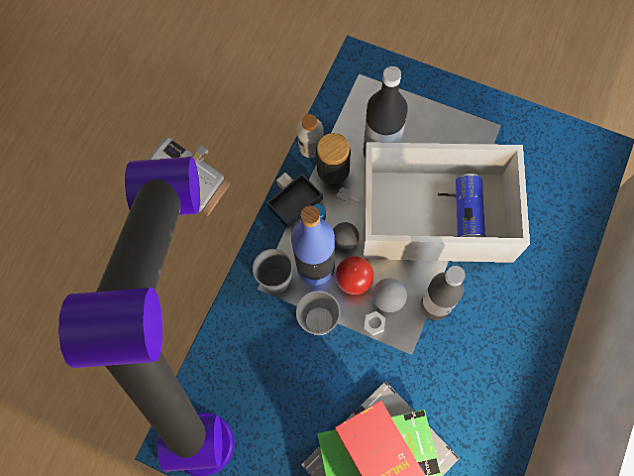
In terms of distance to the camera, between the point at 175,355 and the bottle seen at 386,111 the larger belongs to the point at 175,355.
Going straight from the point at 5,61 to the cup seen at 273,270 covers five feet.
The point at 325,307 has a depth from the camera of four feet.
